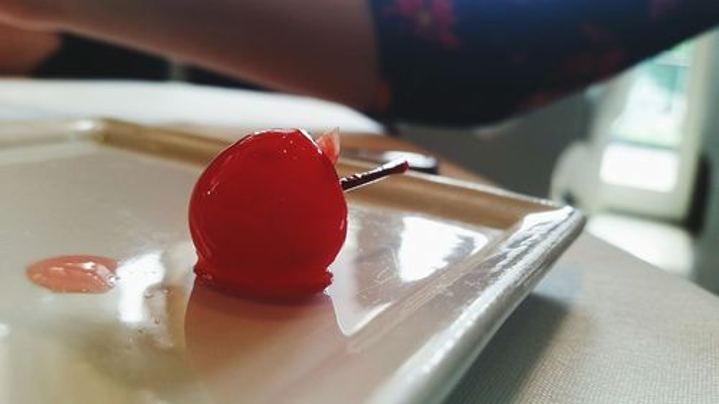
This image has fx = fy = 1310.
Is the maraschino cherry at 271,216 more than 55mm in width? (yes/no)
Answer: No
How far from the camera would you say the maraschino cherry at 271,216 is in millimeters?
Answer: 245mm
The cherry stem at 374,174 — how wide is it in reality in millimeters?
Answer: 2mm
